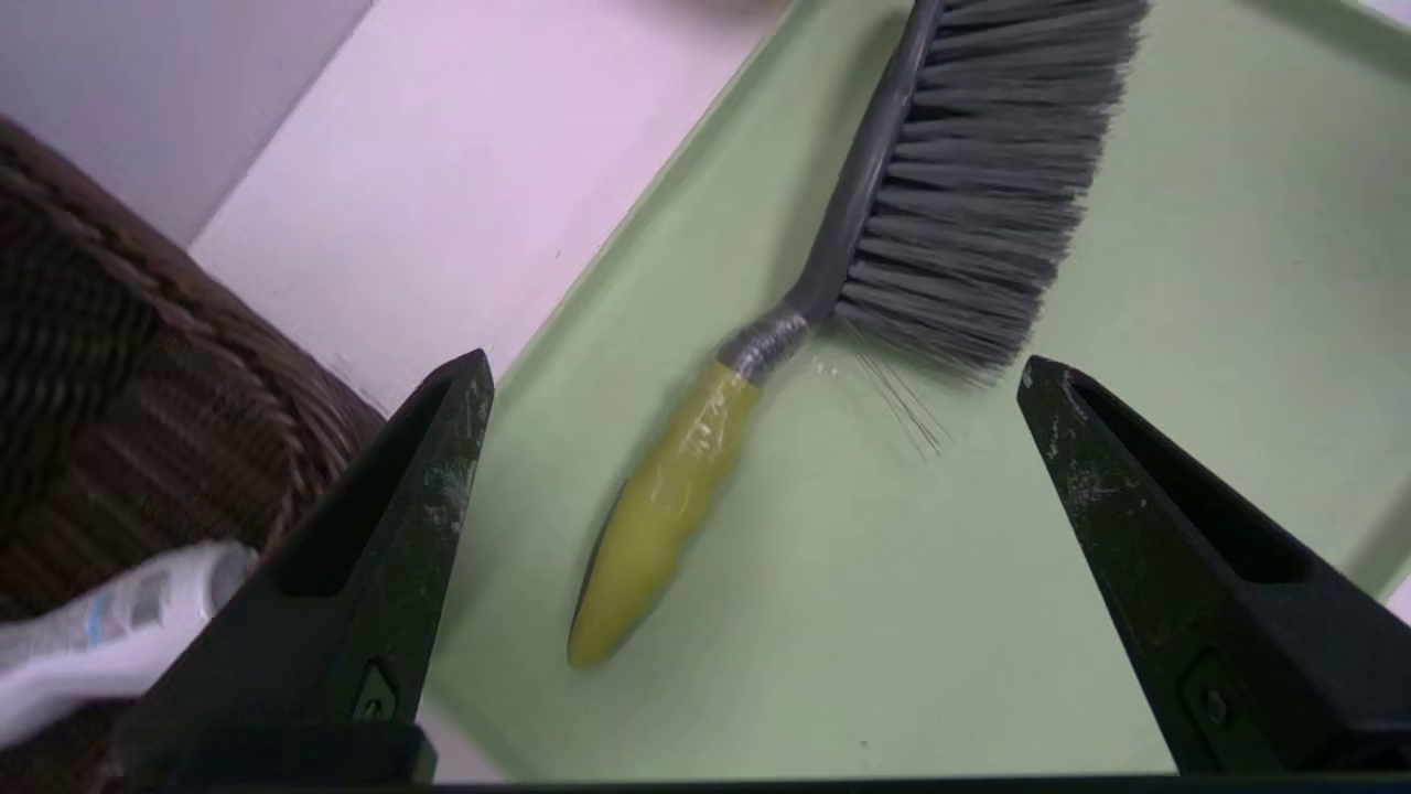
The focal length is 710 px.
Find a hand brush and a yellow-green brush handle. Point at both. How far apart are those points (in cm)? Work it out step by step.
Hand brush: at (952, 213), depth: about 21.5 cm
Yellow-green brush handle: at (684, 470), depth: about 23.3 cm
Gap across the image: about 11.4 cm
Depth gap = 23.3 - 21.5 = 1.8 cm
Straight-line distance = sqrt(gap across the image^2 + depth gap^2) = sqrt(11.4^2 + 1.8^2) = 11.5 cm
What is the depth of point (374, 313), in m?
0.302
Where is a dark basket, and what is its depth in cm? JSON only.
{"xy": [183, 431], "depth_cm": 29.1}
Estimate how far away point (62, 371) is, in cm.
27.8
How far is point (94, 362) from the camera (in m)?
0.286
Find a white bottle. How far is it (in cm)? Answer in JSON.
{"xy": [85, 654], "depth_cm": 23.4}
